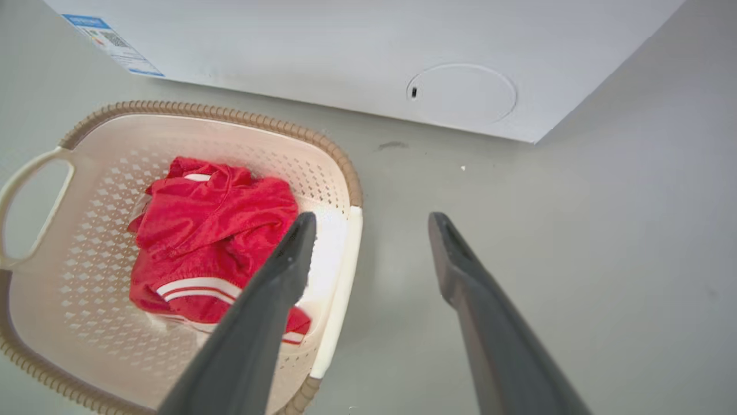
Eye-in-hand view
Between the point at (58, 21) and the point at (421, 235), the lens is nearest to the point at (421, 235).
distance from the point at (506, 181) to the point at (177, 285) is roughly 39 centimeters
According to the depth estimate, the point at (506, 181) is 36 centimeters from the camera.
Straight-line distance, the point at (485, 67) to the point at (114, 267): 45 centimeters.
